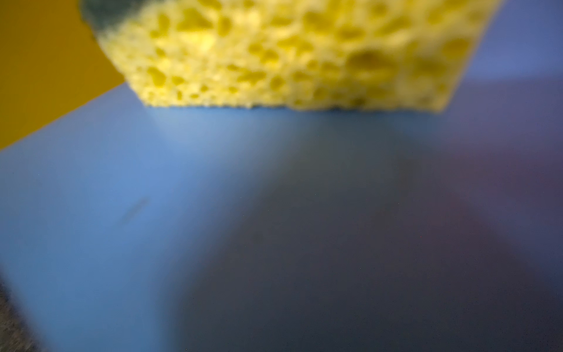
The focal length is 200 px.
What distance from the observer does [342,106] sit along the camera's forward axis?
0.220 ft

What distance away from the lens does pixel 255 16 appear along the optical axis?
52 mm

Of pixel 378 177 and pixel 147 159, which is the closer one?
pixel 378 177

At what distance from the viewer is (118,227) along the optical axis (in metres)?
0.063

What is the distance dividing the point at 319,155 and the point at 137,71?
7.9cm

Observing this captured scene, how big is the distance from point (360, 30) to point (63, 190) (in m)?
0.114

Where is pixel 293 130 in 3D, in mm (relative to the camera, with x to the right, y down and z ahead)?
(5, -17, 70)

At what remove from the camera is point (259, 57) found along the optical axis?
0.199 feet

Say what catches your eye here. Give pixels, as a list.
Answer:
- blurred wavy sponge (289,55)

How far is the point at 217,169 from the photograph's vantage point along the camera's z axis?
69 mm

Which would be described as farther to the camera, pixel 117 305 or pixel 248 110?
pixel 248 110

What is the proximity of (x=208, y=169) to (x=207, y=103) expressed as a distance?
0.032 metres

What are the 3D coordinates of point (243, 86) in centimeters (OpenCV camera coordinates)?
(-1.3, -3.2, 7.2)

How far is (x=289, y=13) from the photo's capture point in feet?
0.161

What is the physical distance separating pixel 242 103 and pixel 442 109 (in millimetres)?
67

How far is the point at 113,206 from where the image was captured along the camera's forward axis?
0.068 meters

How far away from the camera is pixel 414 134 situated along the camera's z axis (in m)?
0.059
